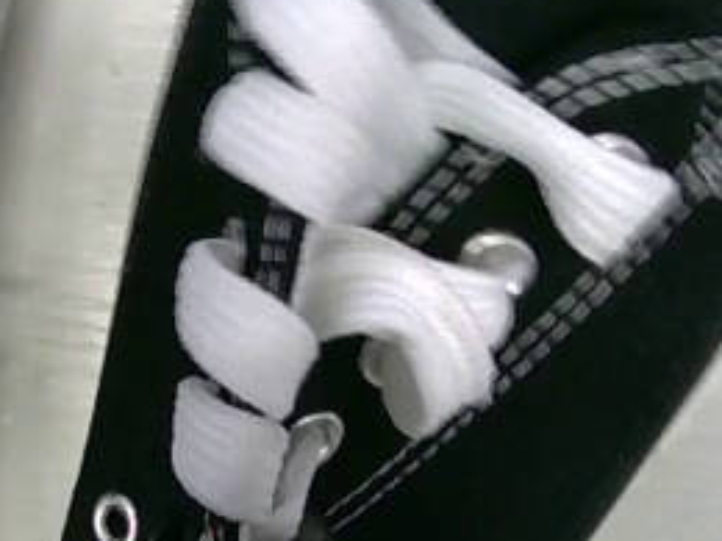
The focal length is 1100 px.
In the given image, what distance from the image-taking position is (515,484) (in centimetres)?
15.0

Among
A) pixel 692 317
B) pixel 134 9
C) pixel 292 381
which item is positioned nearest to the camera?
pixel 292 381

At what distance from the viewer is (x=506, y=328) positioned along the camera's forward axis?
5.52 inches

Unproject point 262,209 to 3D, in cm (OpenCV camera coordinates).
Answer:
(-1.2, -0.7, 12.9)

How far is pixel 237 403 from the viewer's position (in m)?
0.125

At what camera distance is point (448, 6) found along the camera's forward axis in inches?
5.42

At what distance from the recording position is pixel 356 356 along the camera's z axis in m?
0.139

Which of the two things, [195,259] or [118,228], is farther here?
[118,228]

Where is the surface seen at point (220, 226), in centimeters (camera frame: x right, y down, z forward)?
(-1.7, -0.5, 13.4)

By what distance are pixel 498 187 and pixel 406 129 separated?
0.048 ft

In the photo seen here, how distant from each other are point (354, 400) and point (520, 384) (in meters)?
0.022

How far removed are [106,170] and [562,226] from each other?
0.076 meters

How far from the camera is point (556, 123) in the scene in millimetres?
137

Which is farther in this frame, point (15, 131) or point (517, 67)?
point (15, 131)

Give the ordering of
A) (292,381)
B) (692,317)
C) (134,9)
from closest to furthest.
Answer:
(292,381) → (692,317) → (134,9)

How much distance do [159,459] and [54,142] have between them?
63 millimetres

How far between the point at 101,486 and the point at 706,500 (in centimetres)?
9.7

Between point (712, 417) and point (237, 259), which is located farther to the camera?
point (712, 417)

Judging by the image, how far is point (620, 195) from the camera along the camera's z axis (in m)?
0.141

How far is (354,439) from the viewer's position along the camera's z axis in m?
0.142

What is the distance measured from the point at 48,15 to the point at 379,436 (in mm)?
85

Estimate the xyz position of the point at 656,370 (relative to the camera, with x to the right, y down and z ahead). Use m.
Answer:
(0.040, 0.014, 0.150)

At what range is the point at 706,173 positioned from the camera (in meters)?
0.144
